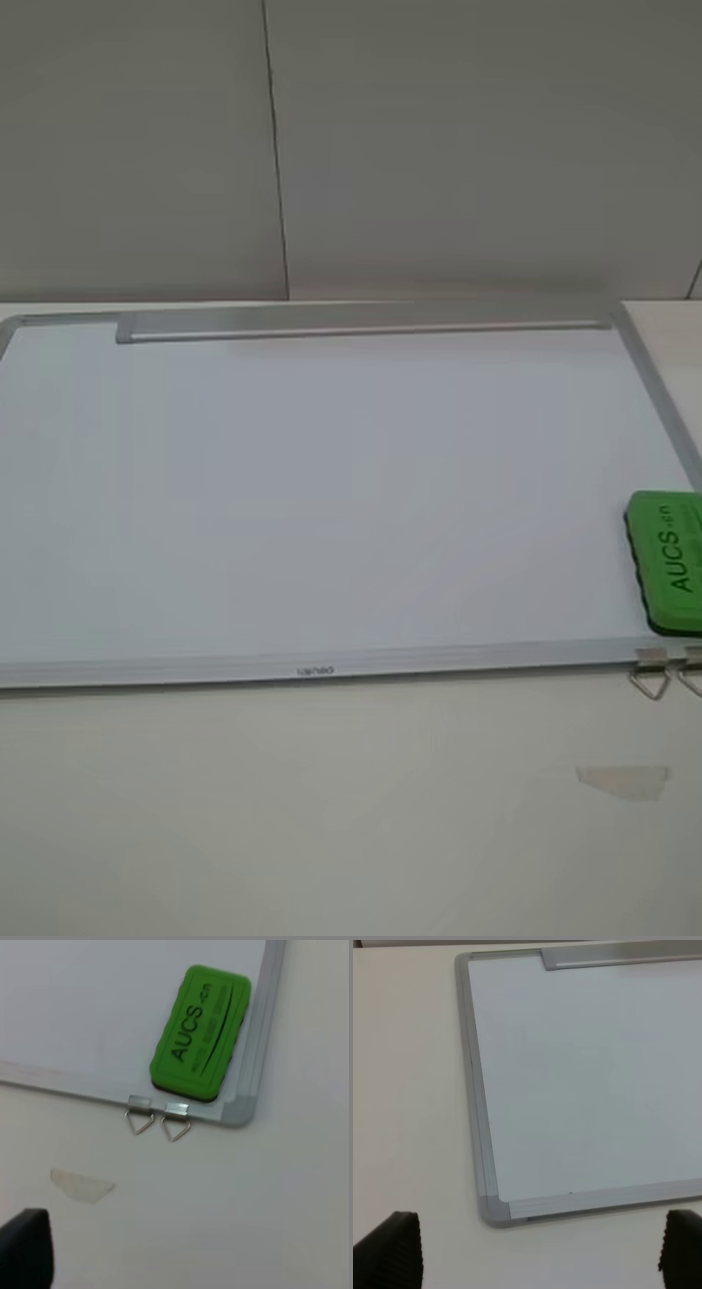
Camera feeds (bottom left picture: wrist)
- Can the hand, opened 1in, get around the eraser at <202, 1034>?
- No.
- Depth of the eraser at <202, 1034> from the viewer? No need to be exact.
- 14in.
